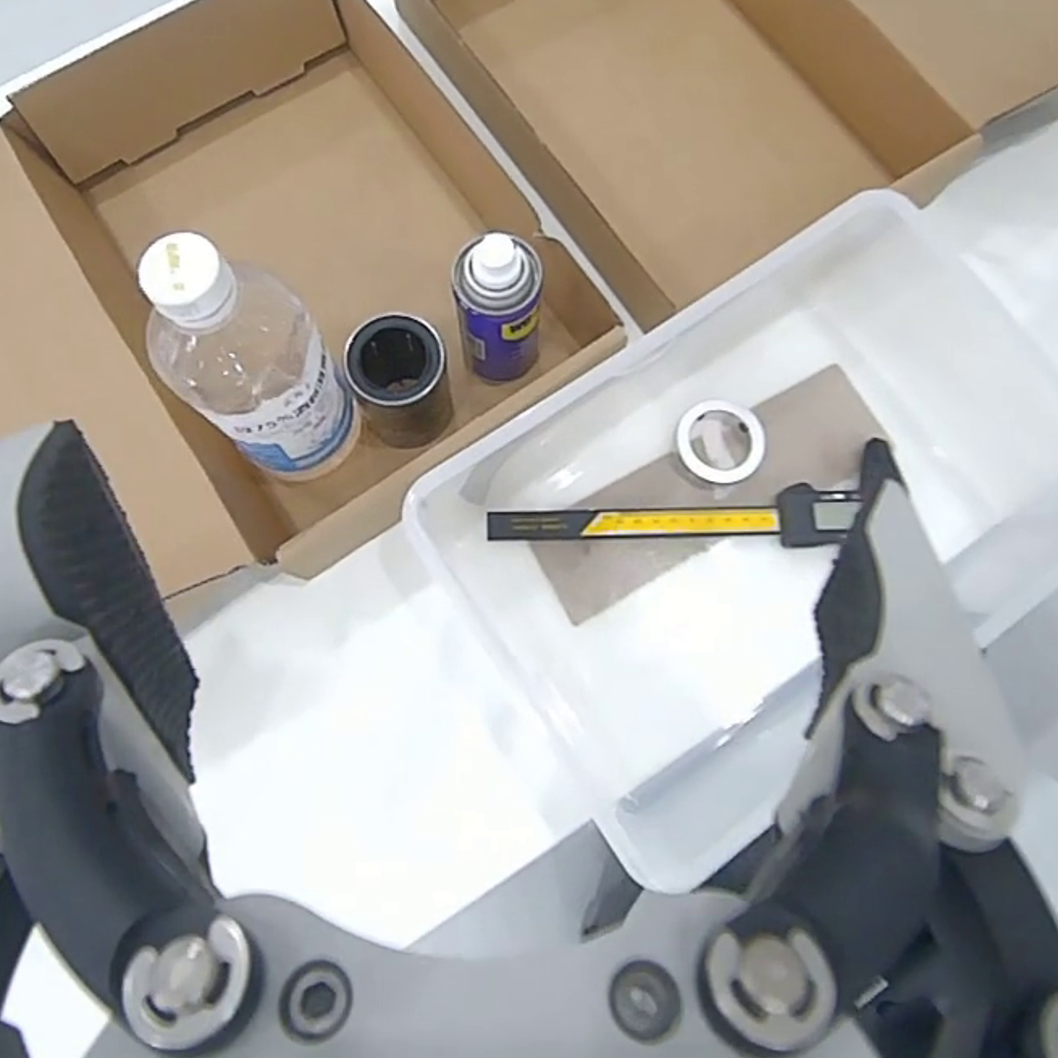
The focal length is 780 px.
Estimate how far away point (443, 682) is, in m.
0.413
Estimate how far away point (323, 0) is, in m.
0.481
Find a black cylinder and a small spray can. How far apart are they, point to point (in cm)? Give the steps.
Black cylinder: at (401, 373), depth: about 41.0 cm
Small spray can: at (499, 325), depth: about 37.6 cm
Difference across the image: about 5.6 cm
Depth difference = 41.0 - 37.6 = 3.4 cm
Total distance = sqrt(difference across the image^2 + depth difference^2) = sqrt(5.6^2 + 3.4^2) = 6.6 cm
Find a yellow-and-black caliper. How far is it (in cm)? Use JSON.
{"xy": [661, 524], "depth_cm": 42.3}
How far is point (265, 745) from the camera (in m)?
0.403
